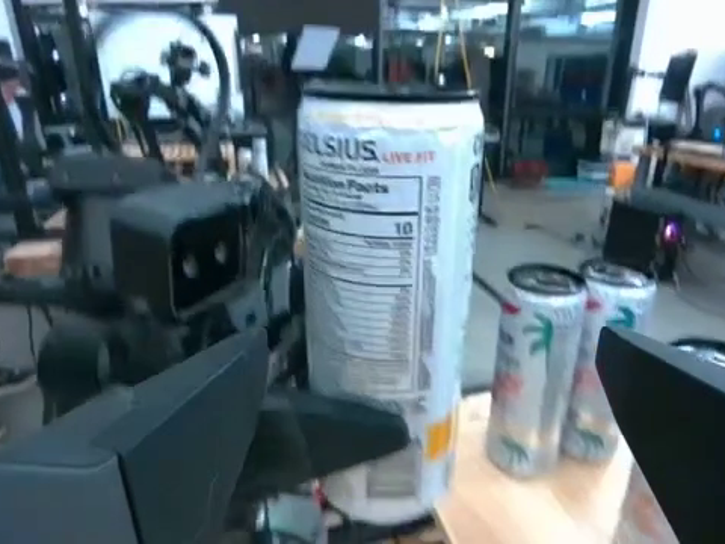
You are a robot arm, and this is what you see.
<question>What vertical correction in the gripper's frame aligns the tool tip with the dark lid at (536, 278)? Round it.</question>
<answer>7 centimetres down</answer>
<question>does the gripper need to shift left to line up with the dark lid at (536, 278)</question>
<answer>No</answer>
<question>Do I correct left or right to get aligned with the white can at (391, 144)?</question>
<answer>Left</answer>
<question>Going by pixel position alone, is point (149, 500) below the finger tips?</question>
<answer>Yes</answer>
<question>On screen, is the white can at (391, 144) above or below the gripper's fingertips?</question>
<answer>Above</answer>
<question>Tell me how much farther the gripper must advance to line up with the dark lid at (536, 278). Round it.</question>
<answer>22 centimetres</answer>
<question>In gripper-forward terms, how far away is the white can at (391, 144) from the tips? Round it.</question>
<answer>3 centimetres</answer>
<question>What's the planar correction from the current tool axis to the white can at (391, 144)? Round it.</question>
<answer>1 centimetre left, 4 centimetres up</answer>
